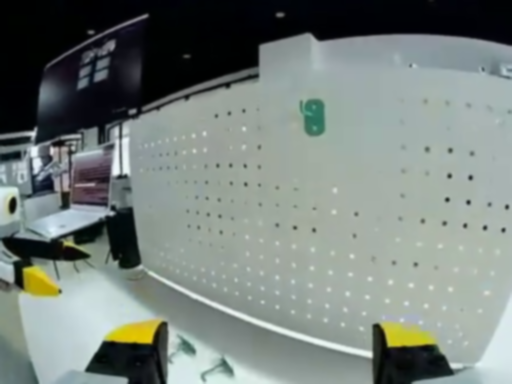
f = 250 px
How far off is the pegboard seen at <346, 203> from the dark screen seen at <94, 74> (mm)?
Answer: about 864 mm
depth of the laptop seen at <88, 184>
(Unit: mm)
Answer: about 786 mm
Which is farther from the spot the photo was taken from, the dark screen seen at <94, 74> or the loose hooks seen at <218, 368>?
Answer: the dark screen
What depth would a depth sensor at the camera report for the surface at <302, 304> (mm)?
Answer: about 318 mm
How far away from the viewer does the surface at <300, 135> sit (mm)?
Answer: about 292 mm
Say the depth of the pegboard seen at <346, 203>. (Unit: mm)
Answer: about 270 mm
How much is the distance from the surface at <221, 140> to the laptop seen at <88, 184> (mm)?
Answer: about 723 mm
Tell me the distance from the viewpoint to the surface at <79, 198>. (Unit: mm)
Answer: about 809 mm
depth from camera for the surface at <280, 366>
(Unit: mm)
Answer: about 271 mm
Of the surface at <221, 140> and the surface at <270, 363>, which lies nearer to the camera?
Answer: the surface at <270, 363>
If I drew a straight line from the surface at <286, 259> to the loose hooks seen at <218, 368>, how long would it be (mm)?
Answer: about 180 mm
